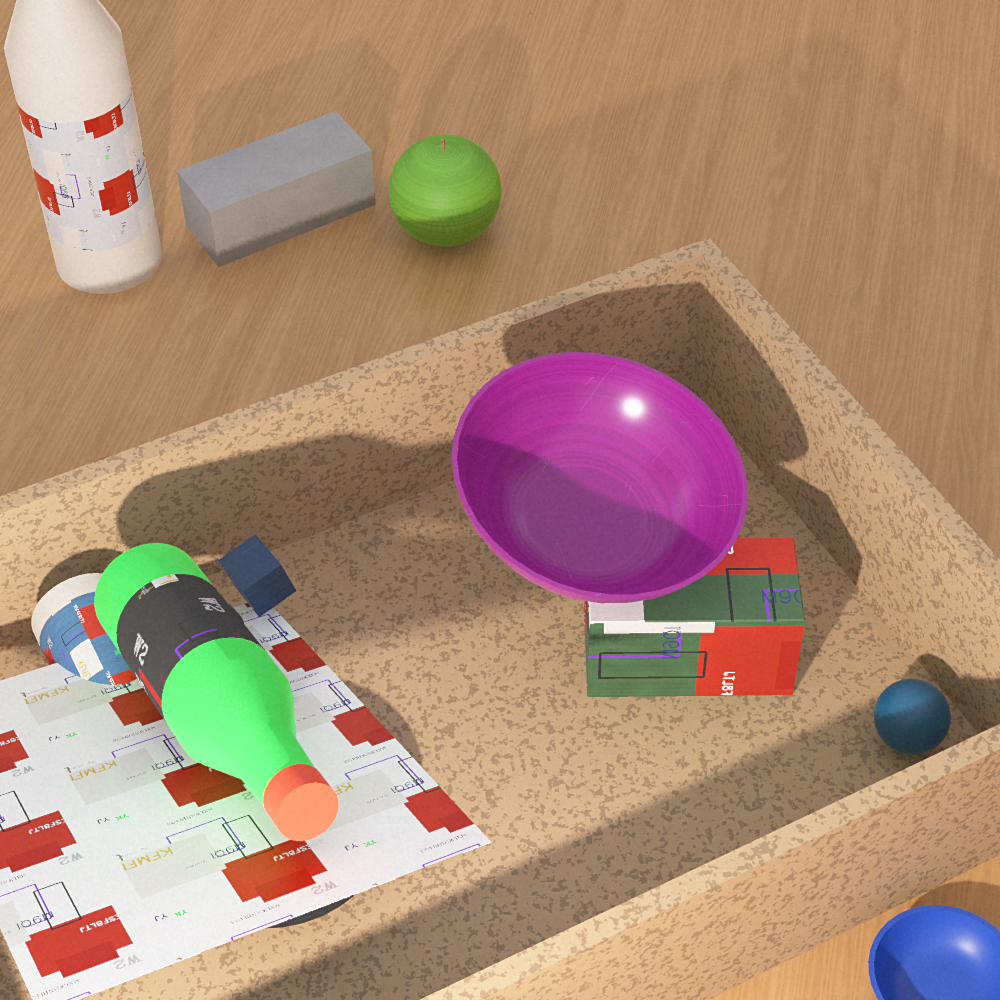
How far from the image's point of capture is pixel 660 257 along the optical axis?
1231 mm

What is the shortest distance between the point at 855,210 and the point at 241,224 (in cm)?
44.7

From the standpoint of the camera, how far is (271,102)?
1.536m

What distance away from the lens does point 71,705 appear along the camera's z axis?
3.435 feet

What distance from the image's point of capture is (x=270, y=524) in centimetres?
121.1

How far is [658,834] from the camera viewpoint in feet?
3.572

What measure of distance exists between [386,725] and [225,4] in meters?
0.744

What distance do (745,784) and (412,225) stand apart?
49.2cm

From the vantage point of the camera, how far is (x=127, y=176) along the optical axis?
1332 millimetres

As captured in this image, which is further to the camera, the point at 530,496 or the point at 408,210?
the point at 408,210

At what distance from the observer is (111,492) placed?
1.126 m

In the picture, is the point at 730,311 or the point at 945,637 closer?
the point at 945,637

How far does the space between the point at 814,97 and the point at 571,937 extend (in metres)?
0.832

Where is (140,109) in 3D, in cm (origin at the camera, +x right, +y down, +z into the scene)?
(-28.0, -30.4, 153.2)

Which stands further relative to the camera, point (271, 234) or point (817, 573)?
point (271, 234)

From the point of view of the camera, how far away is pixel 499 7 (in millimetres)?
1617

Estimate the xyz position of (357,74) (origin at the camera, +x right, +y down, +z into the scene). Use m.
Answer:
(-0.113, -0.337, 1.559)
